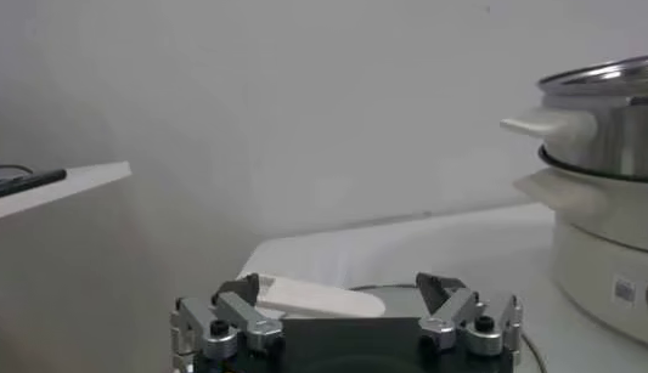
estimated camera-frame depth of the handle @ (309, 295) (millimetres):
357
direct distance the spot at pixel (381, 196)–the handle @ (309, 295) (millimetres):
398
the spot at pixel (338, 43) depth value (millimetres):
677
